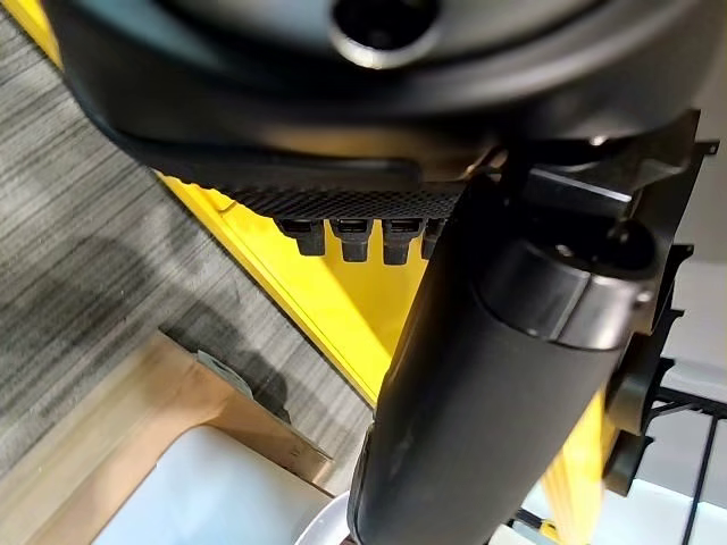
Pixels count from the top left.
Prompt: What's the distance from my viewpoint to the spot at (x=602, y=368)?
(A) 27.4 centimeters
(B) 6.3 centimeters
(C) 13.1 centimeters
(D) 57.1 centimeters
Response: (B)

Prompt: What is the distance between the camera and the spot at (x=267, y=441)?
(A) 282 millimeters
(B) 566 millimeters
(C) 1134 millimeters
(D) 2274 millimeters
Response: (B)

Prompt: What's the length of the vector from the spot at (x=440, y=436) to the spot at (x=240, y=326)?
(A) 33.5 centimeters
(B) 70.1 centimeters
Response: (B)

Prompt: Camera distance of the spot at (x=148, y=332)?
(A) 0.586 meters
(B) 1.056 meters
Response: (A)

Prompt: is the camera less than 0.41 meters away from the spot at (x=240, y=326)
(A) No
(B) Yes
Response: (A)

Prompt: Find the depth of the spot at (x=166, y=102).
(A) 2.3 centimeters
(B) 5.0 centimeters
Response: (B)

